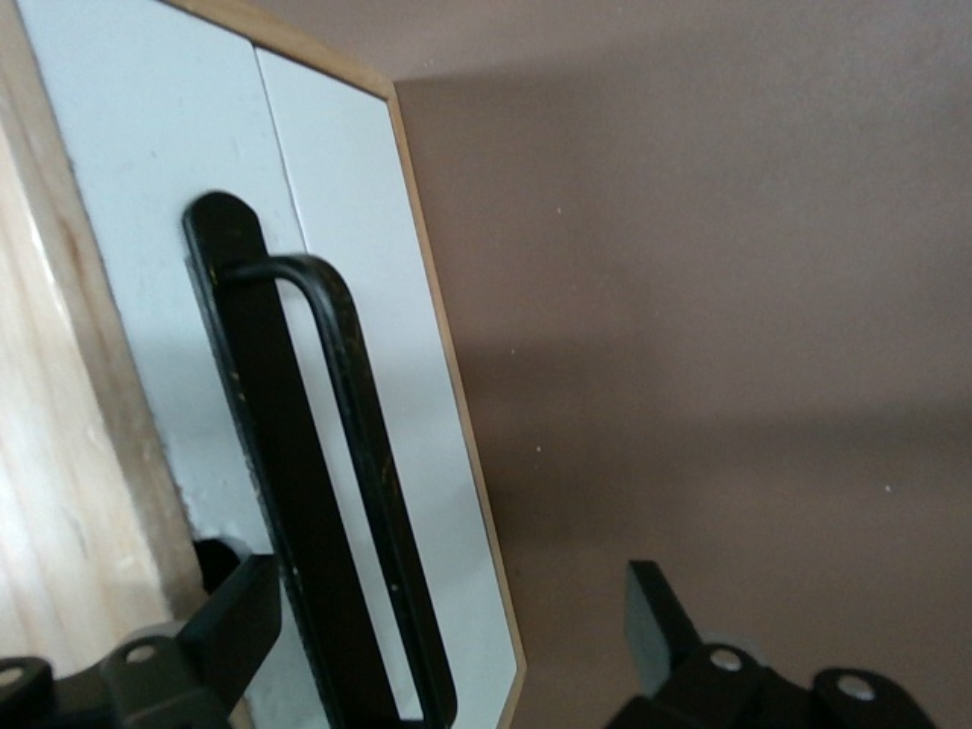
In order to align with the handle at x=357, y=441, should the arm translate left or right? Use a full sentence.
To grasp the handle at x=357, y=441, the jaws have to slide left.
